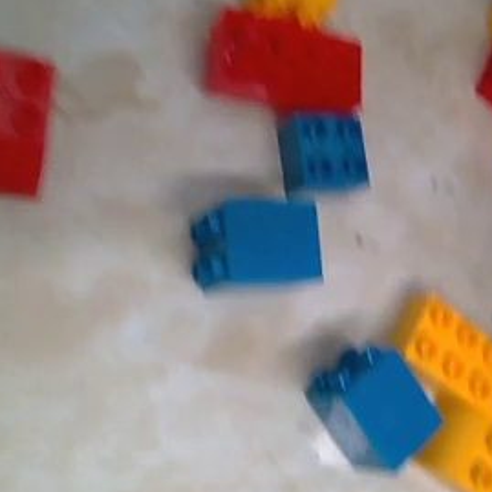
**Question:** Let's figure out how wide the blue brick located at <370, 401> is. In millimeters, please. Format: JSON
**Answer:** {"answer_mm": 41}

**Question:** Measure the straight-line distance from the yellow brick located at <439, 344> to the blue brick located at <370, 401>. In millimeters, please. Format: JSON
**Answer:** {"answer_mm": 50}

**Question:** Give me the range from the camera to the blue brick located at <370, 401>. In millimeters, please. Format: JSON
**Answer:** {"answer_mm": 276}

